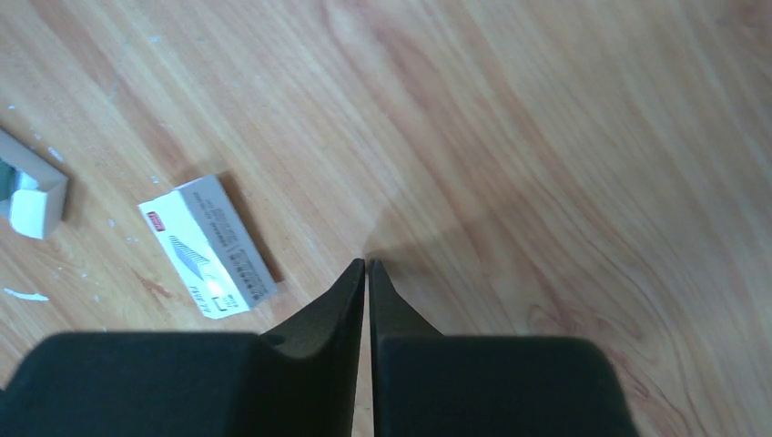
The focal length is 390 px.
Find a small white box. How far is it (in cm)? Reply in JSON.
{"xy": [191, 218], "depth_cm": 14.2}
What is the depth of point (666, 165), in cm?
11.1
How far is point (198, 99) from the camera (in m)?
0.145
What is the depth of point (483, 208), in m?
0.130
